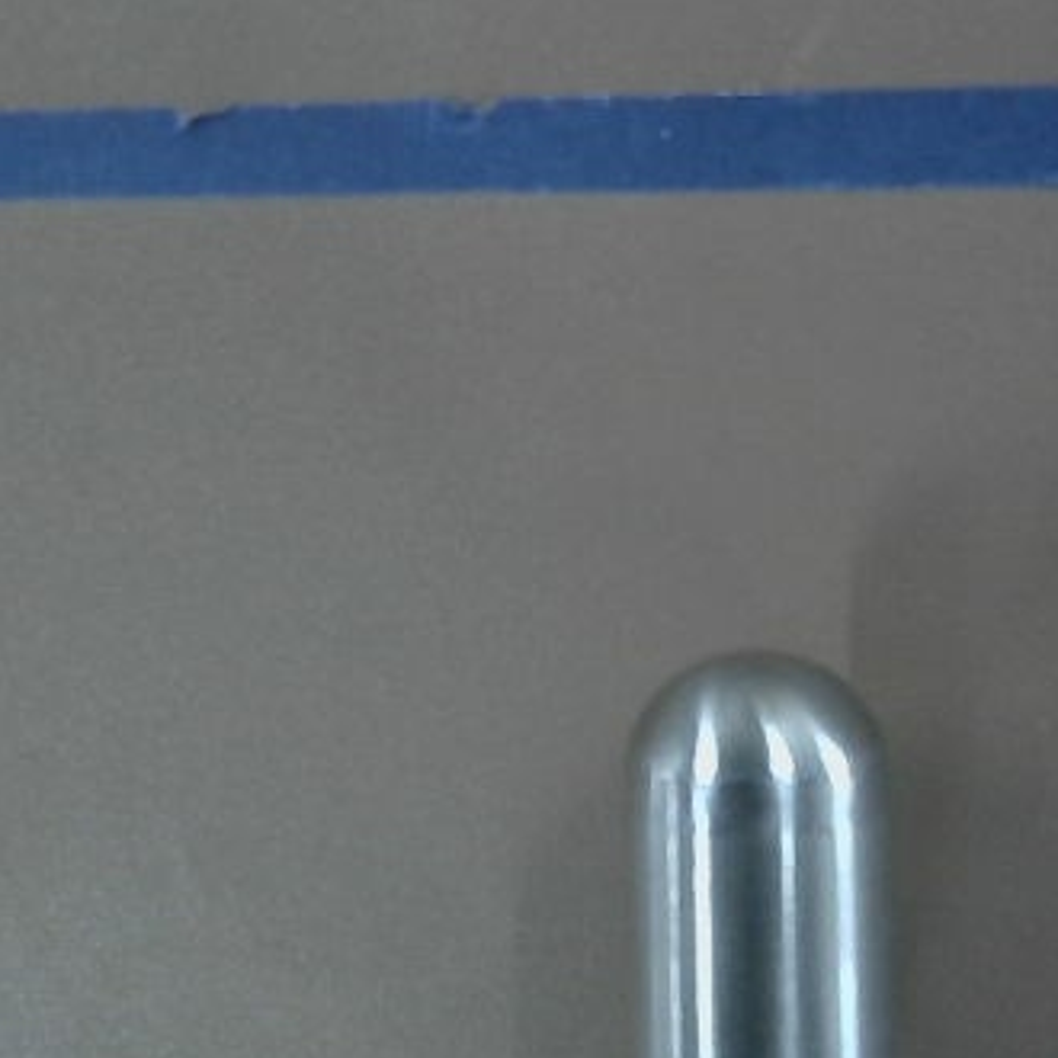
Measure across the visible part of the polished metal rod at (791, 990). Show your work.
Actual size ≈ 2.4 cm
Edge pixels: (646, 993), (887, 989)
Size in pixels = √((887 - 646)² + (993 - 989)²) = 241 px
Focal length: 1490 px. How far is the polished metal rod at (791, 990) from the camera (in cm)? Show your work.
Distance from the camera = focal length · actual size / size in pixels = 1490 · 2.4 / 241 = 14.8 cm
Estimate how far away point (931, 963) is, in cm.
16.7
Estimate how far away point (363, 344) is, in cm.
16.7
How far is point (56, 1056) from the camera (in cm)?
19.1
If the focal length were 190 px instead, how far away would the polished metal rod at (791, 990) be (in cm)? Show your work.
Distance from the camera = focal length · actual size / size in pixels = 190 · 2.4 / 241 = 1.9 cm
